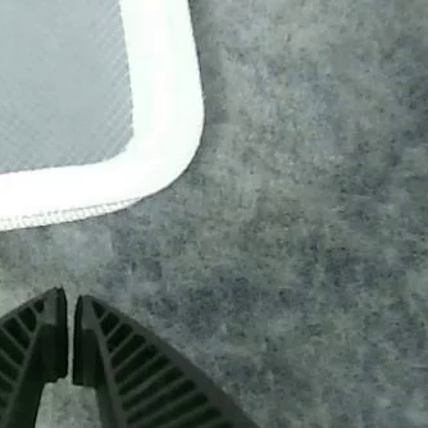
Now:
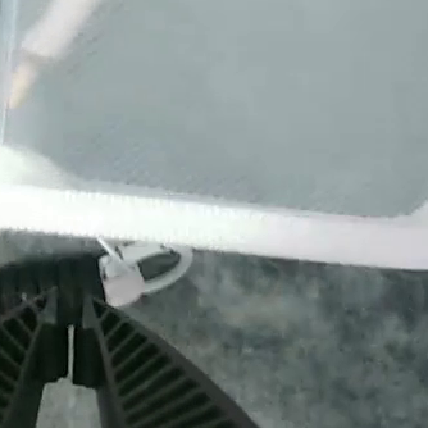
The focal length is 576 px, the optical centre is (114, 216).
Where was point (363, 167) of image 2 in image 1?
[64, 131]
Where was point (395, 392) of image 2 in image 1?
hidden
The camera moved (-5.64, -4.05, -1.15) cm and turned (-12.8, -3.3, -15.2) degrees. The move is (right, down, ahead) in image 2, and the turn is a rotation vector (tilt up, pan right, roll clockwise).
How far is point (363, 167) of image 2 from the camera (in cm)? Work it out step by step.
Match in image 1: (64, 131)
Lens distortion: small
Without the rotation = (64, 131) rotated by (12.8, 3.3, 15.2) degrees = (138, -12)
Parallax in x = 138 − 363 = -225 px
Pixels from centre = 138 − 114 = 24 px
Depth = (focal length × move right − pixels from centre × move ahead) ÷ parallax = (576 × (-5.64) − 24 × (-1.15)) ÷ (-225) = (-3248.64 − (-27.6)) ÷ (-225) = -3221.04 ÷ (-225) = 14.3 cm
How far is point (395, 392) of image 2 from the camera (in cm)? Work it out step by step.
Match in image 1: hidden, so can't triangulate
Depth ≈ 14.8 cm
